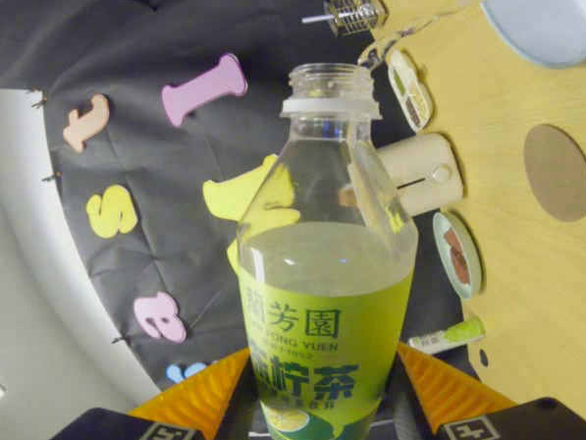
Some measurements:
How far off is the bottle at (326, 270) from whoever took this picture (cm)? Leave out the unit. -> 8.5
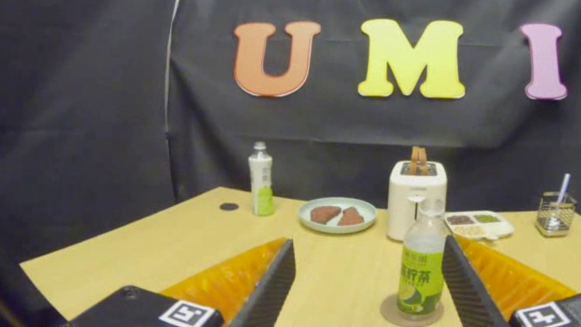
How far off is the coaster at (398, 319) from whoever took this picture (cm)? Leave out the unit. -> 35.0
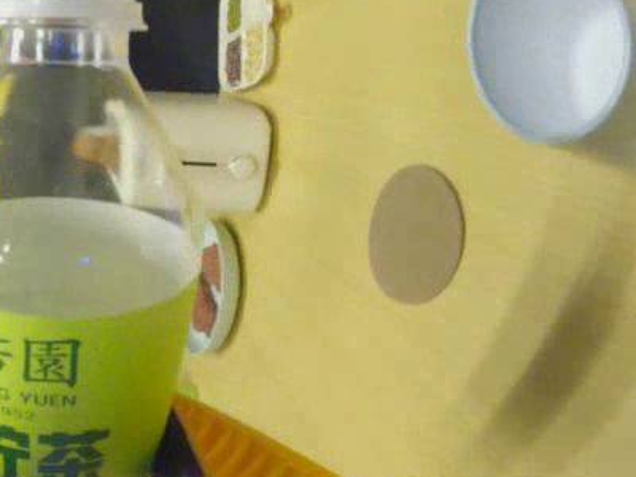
How far off is the uncapped bottle at (54, 310) from whoever took this picture (cm)? Leave out the unit. -> 7.6
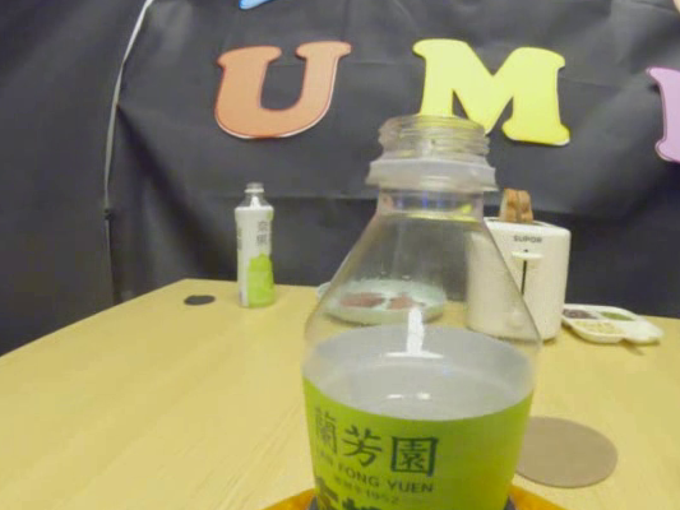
How far off is the small white-and-green bottle at (255, 246) from whoever took this picture (cm)? Leave out the unit. -> 60.2
